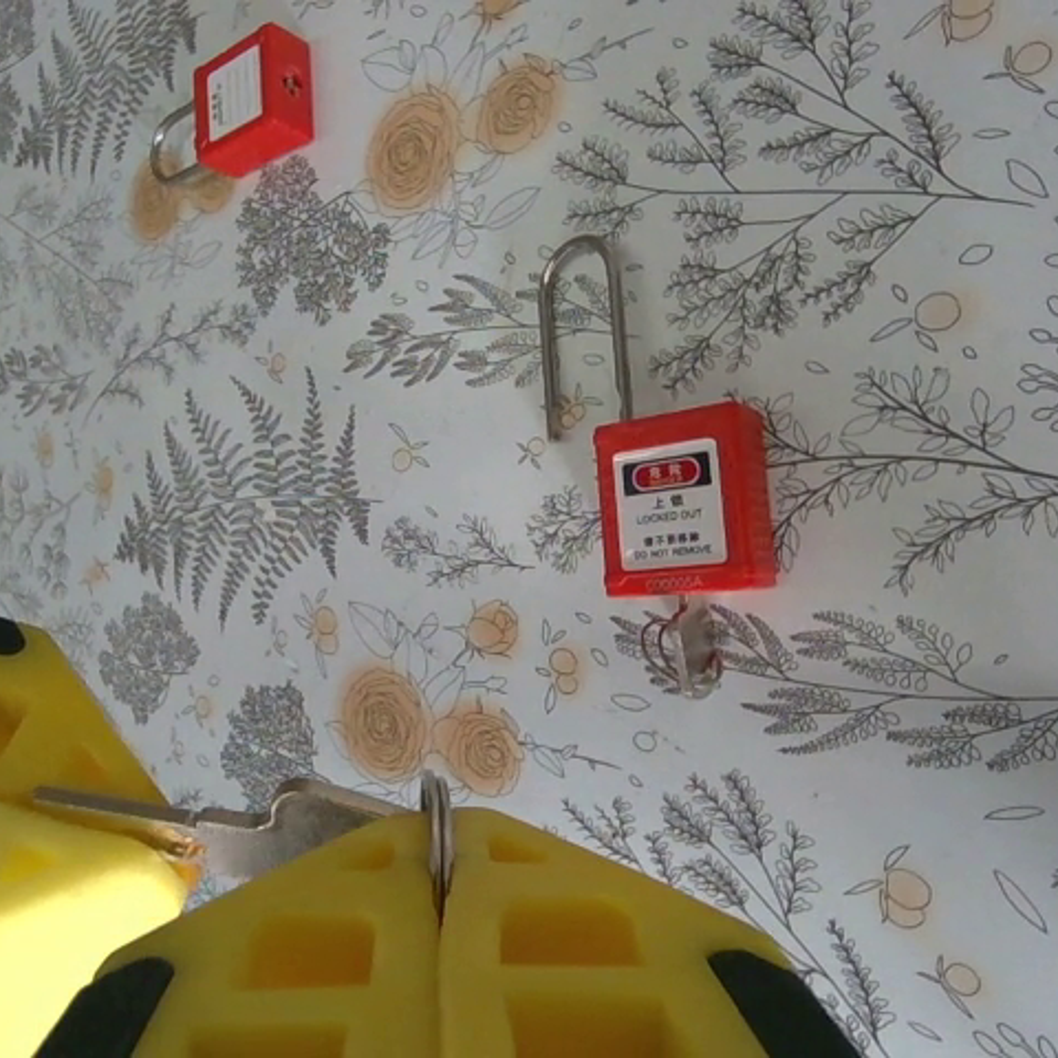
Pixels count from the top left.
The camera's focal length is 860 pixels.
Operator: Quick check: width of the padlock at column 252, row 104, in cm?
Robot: Roughly 4.2 centimeters
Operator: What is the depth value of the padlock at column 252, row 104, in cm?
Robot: Roughly 31.0 centimeters
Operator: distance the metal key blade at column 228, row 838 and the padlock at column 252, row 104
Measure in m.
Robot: Roughly 0.283 meters
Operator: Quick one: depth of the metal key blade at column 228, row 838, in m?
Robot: Roughly 0.105 meters
